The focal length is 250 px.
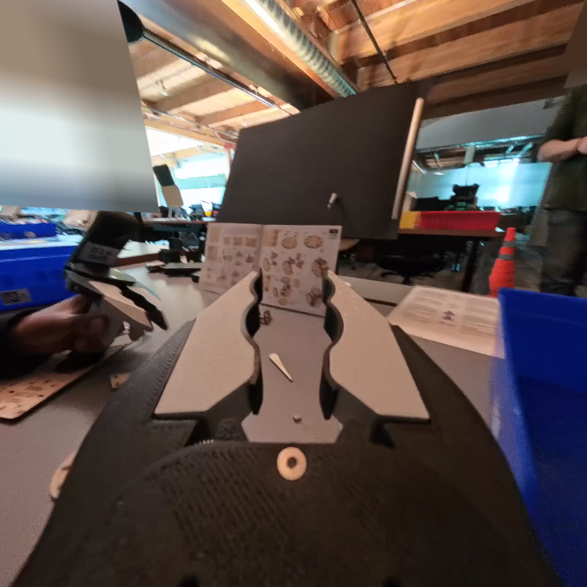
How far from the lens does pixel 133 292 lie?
1.021ft

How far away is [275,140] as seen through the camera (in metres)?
0.585

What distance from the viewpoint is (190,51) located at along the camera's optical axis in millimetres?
3762

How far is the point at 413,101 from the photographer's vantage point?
0.426 metres

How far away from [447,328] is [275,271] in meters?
0.327

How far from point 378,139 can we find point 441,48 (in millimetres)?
5323

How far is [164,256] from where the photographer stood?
34.91 inches

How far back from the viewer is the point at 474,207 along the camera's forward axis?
2171 mm

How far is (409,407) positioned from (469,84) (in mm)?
6207

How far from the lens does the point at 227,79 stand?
416.3cm

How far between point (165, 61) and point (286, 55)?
231.3 centimetres

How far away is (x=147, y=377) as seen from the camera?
0.072 m

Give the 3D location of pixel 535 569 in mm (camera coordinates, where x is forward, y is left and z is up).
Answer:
(41, -40, -46)

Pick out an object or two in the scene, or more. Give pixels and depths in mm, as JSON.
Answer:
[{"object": "wooden wedge", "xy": [280, 366], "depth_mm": 310}]

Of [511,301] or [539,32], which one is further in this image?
[539,32]

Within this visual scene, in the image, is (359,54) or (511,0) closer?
(511,0)

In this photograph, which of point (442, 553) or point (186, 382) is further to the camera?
point (186, 382)

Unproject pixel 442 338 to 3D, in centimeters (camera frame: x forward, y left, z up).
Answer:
(37.9, -22.9, -6.9)
